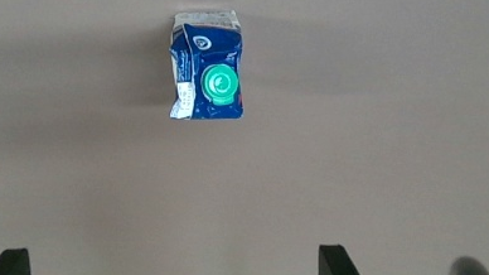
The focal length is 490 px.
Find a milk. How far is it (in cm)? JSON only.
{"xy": [207, 83], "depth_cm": 43.0}
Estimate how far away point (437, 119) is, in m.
0.65
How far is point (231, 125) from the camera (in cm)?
65.1
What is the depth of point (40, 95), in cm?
63.9
